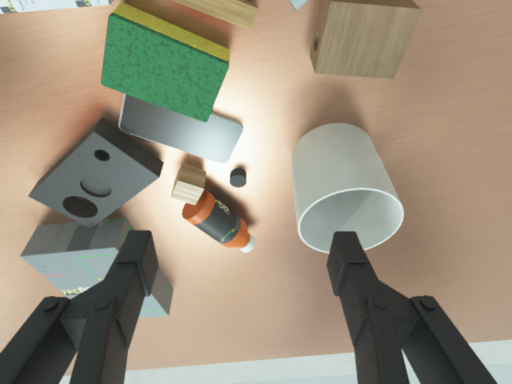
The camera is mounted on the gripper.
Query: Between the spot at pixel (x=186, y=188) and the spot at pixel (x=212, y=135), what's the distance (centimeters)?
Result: 8 cm
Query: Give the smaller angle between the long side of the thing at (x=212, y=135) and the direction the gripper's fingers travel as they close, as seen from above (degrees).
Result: 22 degrees
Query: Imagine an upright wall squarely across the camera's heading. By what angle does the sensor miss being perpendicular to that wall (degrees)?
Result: 46 degrees
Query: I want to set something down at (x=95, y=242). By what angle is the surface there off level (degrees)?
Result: 90 degrees
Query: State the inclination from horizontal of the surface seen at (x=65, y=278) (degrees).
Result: 0 degrees
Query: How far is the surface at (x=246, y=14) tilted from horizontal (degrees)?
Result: 0 degrees
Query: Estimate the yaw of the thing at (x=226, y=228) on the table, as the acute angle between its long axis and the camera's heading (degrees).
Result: 37 degrees
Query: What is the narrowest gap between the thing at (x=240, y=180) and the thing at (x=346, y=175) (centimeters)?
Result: 6 cm
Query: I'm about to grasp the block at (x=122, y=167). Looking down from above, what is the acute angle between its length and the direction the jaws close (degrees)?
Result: 42 degrees
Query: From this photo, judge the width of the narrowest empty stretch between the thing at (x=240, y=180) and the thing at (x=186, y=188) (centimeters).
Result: 3 cm
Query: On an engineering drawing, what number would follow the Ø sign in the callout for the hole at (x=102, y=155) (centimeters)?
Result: 2 cm
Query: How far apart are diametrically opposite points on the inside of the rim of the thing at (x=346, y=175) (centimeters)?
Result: 11 cm
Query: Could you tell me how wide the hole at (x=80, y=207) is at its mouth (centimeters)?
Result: 5 cm
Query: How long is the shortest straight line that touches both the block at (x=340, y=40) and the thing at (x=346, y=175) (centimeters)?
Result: 8 cm
